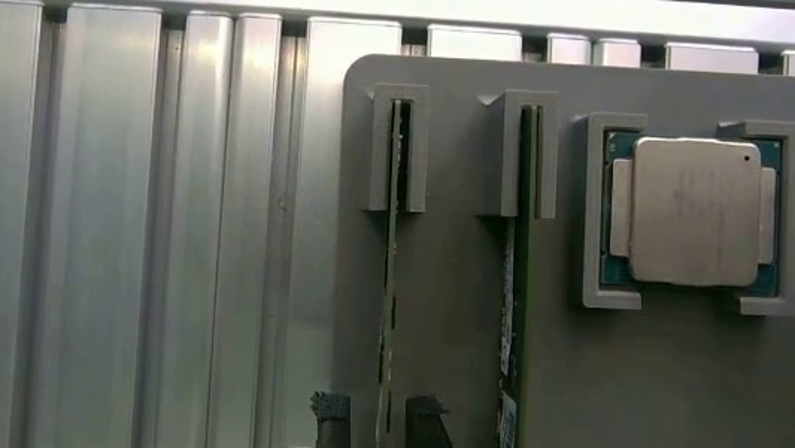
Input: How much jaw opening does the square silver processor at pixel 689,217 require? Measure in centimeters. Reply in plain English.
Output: The width of the square silver processor at pixel 689,217 is 4.8 centimeters.
